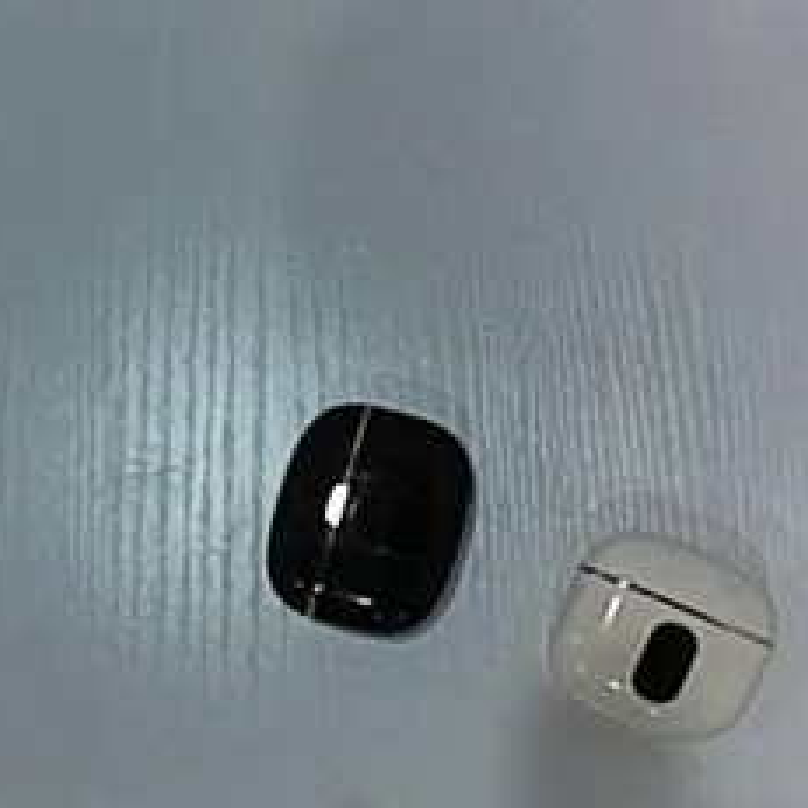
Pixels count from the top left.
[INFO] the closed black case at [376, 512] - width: 4.5 centimetres
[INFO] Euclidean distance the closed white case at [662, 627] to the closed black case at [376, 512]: 7.3 centimetres
